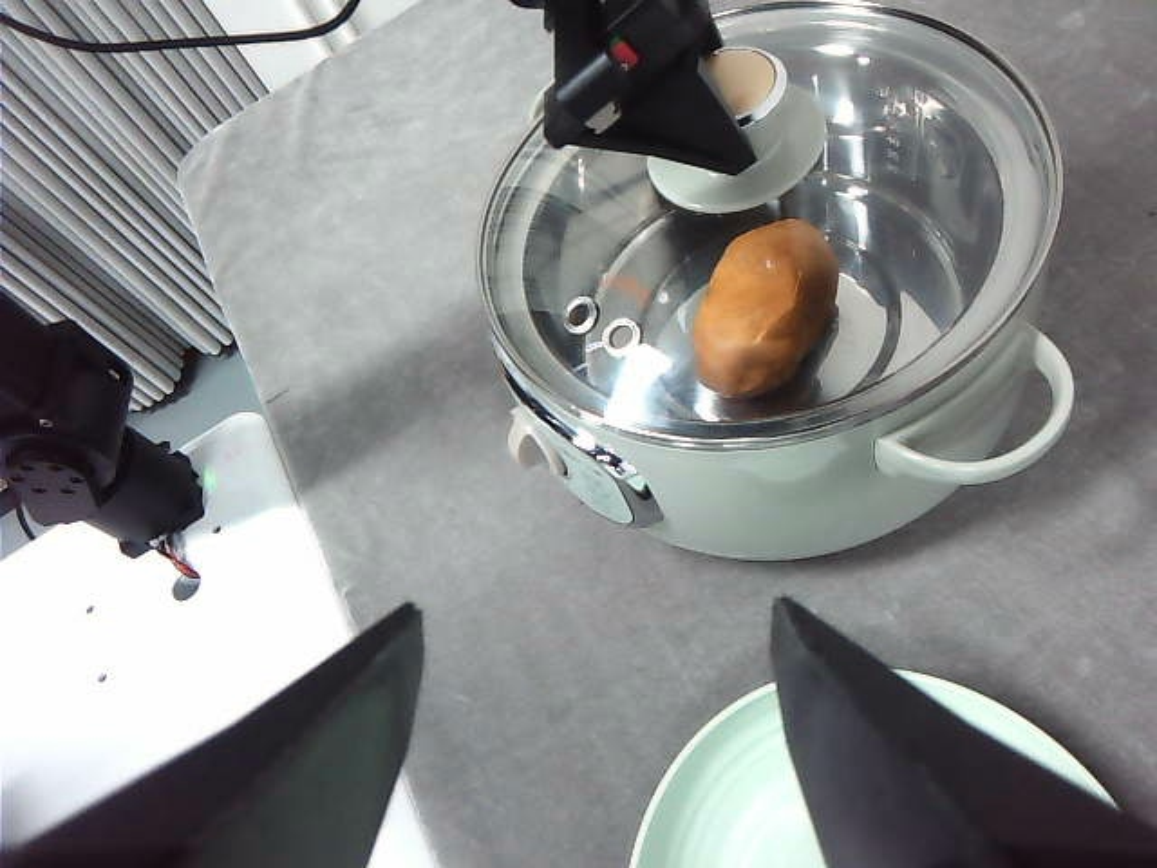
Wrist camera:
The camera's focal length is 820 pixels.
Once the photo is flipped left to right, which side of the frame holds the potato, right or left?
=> left
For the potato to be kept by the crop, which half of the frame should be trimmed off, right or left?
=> left
